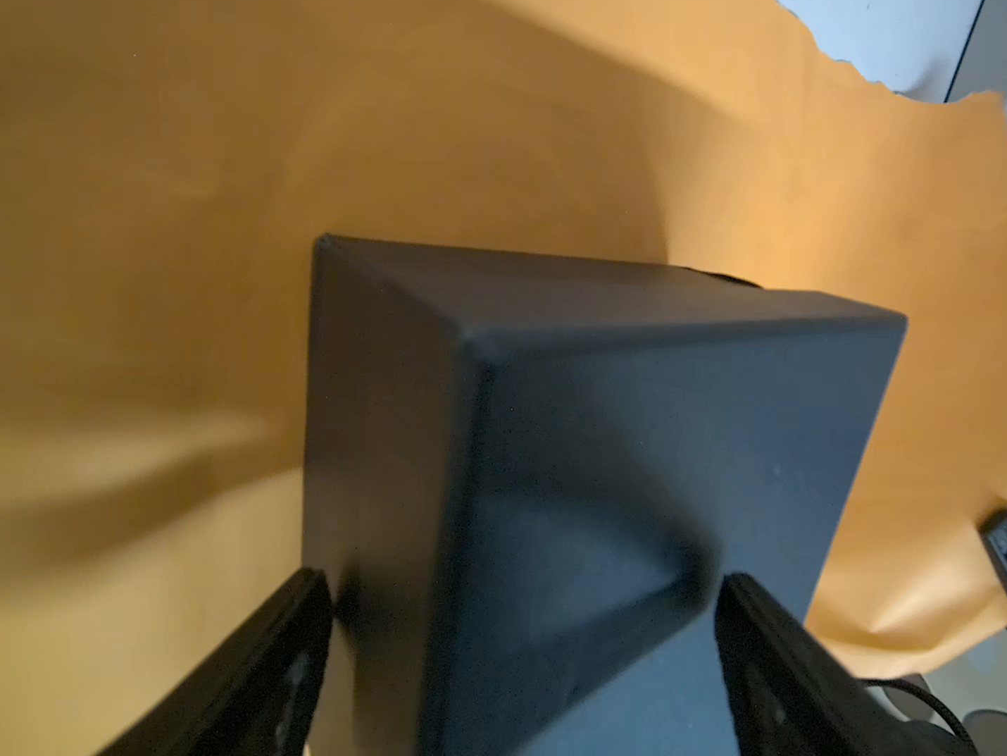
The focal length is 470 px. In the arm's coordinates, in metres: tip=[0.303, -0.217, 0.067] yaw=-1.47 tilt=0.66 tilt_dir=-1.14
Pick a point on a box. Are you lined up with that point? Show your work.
Box: pixel (584, 423)
Spot straight below the gripper: (523, 603)
Error right in the picture ≈ -0.004 m
Error up in the picture ≈ 0.045 m
Picture right, in the arm's axes = (cos(yaw), sin(yaw)) = (cos(-1.47), sin(-1.47)) = (0.101, -0.995)
Picture up, in the arm's axes = (-sin(yaw), cos(yaw)) = (0.995, 0.101)
Move = error right × picture right + error up × picture up = -0.004 × (0.101, -0.995) + 0.045 × (0.995, 0.101) = (0.044, 0.009) m
Target = tip + move = (0.303, -0.217) + (0.044, 0.009) = (0.347, -0.208) m
Length of the move = √(0.044² + 0.009²) = 0.045 m
Lined up (within 0.02 m)? 0.045 ≥ 0.02, so no
